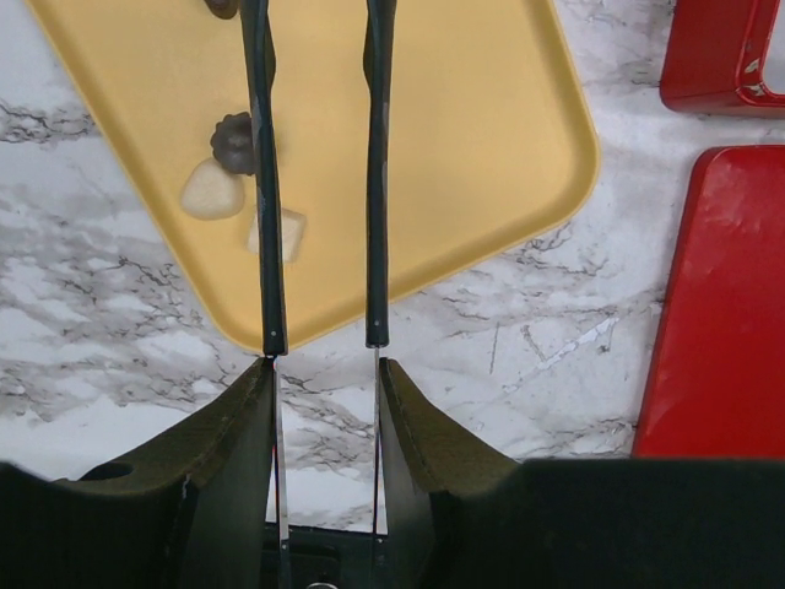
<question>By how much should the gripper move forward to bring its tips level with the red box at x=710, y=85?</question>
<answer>Along the gripper's pointing direction, the red box at x=710, y=85 lies ahead of the fingertips by 5.6 inches.</answer>
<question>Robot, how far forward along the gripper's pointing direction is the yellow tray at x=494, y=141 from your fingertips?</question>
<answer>Only counting the approach direction, the yellow tray is forward of the fingertip plane by 6.3 inches.</answer>
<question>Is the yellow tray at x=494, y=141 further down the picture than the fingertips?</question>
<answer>No.</answer>
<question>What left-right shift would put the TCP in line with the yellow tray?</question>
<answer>Seen from the wrist camera, the yellow tray is offset from the fingertips by 3.2 inches right.</answer>
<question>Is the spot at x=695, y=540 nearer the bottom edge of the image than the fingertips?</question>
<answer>Yes.</answer>
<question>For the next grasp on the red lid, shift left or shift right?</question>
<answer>With respect to the fingers, the red lid is located on the right.</answer>
